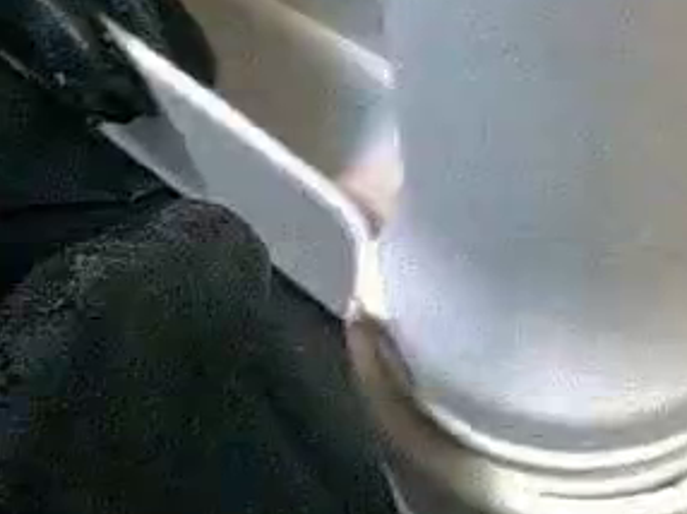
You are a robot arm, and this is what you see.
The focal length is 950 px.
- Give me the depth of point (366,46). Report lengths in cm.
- Roughly 22.8 centimetres.
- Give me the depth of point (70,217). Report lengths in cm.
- Roughly 20.3 centimetres.
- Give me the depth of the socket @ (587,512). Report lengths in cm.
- Roughly 11.5 centimetres.
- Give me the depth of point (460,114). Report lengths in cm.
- Roughly 8.8 centimetres.
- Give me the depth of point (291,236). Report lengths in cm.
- Roughly 17.4 centimetres.
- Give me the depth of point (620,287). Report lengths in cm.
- Roughly 9.7 centimetres.
